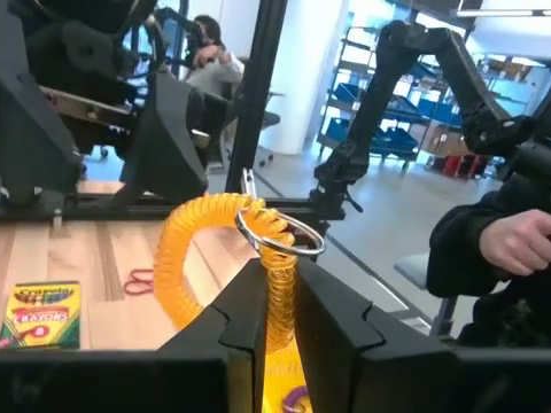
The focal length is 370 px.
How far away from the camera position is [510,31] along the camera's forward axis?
16.078ft

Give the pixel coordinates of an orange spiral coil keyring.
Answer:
(222, 258)

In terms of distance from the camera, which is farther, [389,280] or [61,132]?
[389,280]

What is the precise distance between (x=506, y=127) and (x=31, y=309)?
2.090 feet

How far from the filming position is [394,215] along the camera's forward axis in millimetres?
3883

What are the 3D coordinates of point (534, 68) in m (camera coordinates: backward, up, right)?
(-4.965, 1.761, 3.287)

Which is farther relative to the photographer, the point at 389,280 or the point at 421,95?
the point at 421,95

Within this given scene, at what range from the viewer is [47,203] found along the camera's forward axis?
568 millimetres

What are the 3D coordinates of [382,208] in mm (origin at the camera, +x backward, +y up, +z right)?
(-4013, -20, 1123)

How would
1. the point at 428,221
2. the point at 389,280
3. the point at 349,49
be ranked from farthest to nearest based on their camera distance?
the point at 349,49 → the point at 428,221 → the point at 389,280

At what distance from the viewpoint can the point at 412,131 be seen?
553.5 cm

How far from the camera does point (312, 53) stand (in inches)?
164.19

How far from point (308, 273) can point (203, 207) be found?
0.040m

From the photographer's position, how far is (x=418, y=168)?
5.652 metres

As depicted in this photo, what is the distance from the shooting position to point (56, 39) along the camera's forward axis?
0.523 ft

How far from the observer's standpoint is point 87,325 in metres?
0.388

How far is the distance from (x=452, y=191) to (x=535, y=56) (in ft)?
6.236

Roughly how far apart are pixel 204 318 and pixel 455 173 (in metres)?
6.212
